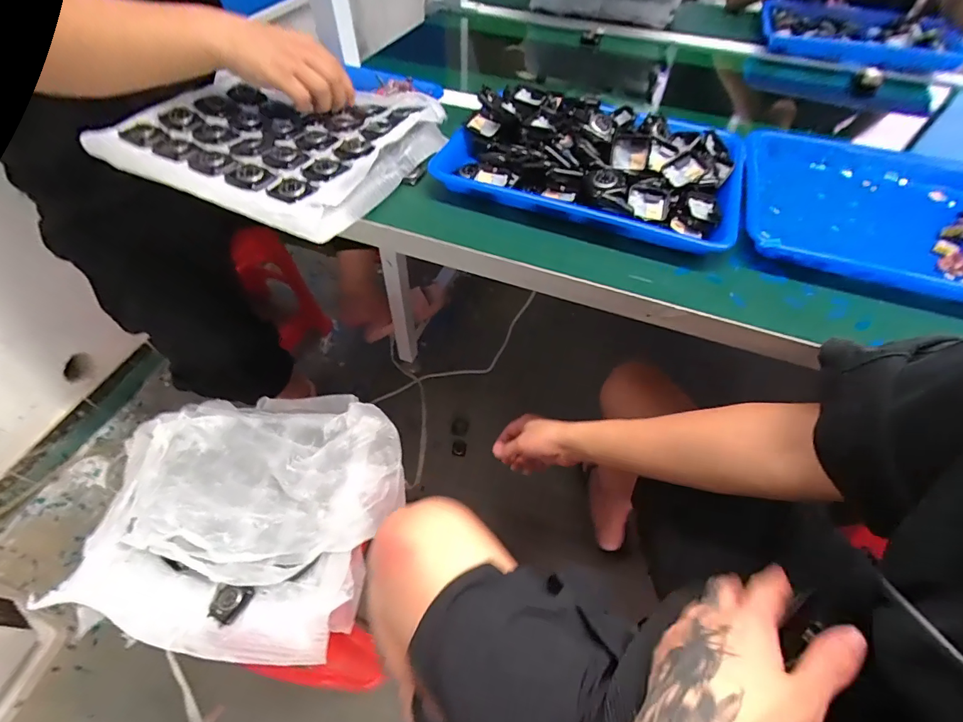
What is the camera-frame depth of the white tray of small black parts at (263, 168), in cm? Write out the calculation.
Edges: (78, 137), (410, 173)
Real size parallel to the image plane: about 40.2 cm
Apparent size = sqrt((410 - 78)^2 + (173 - 137)^2) = 334 px
Focal length: about 440 px
Distance = focal length * real size / apparent size = 440 * 40.2 / 334 = 53.0 cm
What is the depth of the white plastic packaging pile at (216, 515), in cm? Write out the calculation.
Edges: (28, 603), (357, 601)
Real size parallel to the image plane: about 41.5 cm
Apparent size = sqrt((357 - 28)^2 + (603 - 601)^2) = 329 px
Distance = focal length * real size / apparent size = 440 * 41.5 / 329 = 55.5 cm
